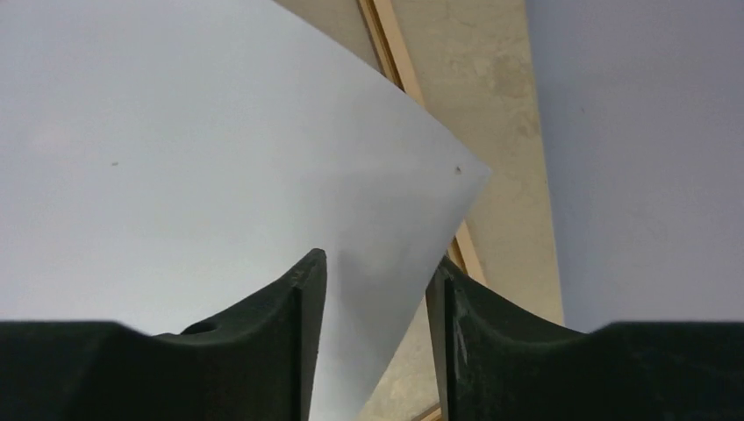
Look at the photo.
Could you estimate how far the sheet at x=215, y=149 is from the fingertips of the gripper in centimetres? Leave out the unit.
14

